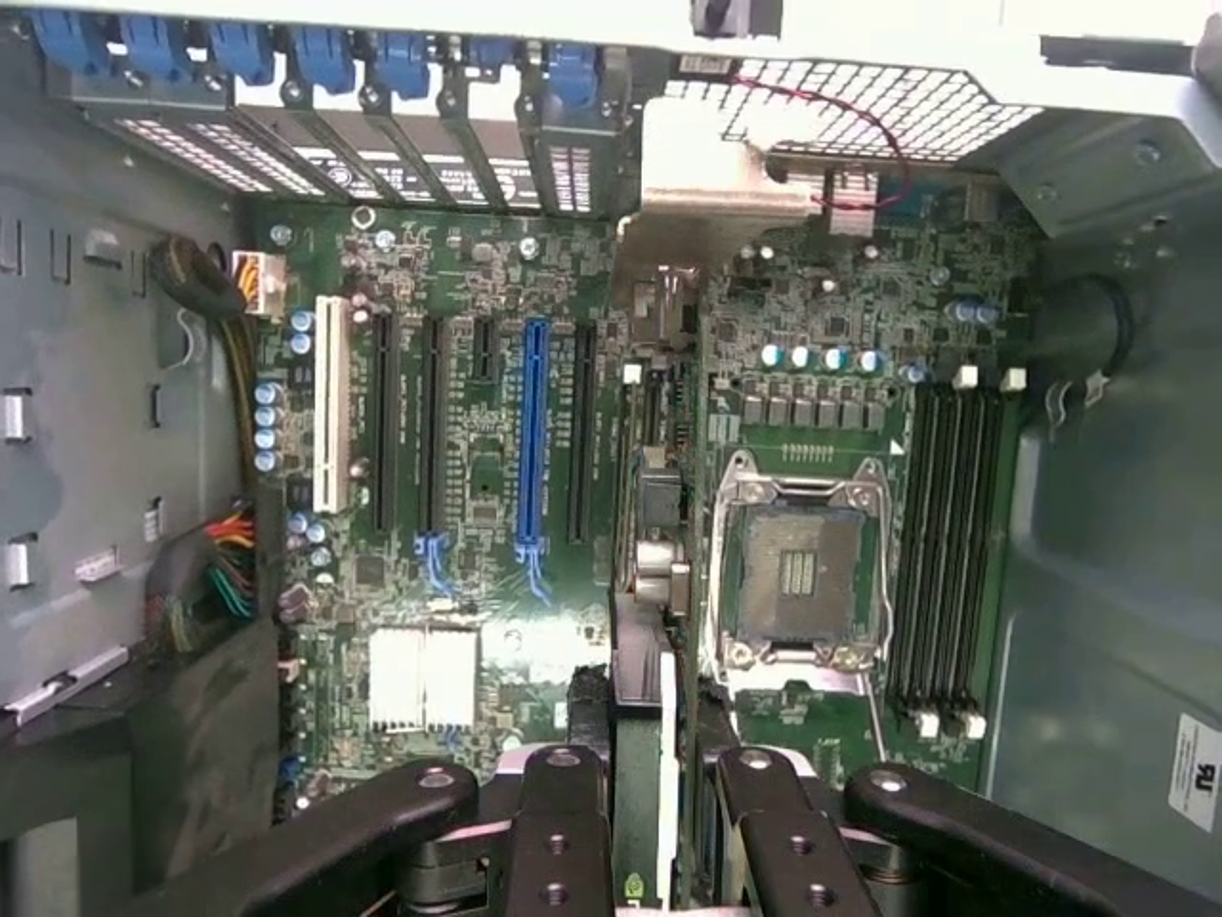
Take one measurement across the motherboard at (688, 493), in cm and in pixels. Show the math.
Physical size ≈ 30.6 cm
Edges: (286, 505), (1008, 485)
Size in pixels = √((1008 − 286)² + (505 − 485)²) = 722 px
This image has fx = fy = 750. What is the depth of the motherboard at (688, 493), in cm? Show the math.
Distance = focal length × physical size / size in pixels = 750 × 30.6 / 722 = 31.8 cm
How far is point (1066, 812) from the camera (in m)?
0.28
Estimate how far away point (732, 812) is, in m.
0.09
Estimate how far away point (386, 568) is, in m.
0.32
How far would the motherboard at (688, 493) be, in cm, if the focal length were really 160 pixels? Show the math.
Distance = focal length × physical size / size in pixels = 160 × 30.6 / 722 = 6.8 cm
